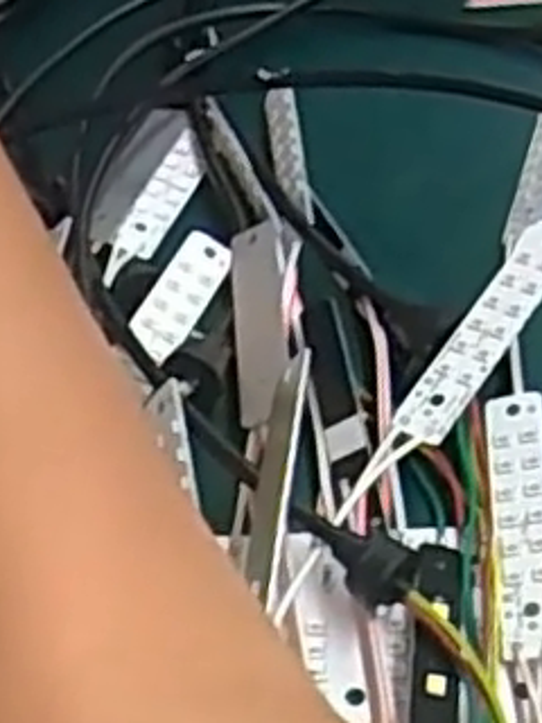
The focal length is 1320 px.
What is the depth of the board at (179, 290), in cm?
29.9
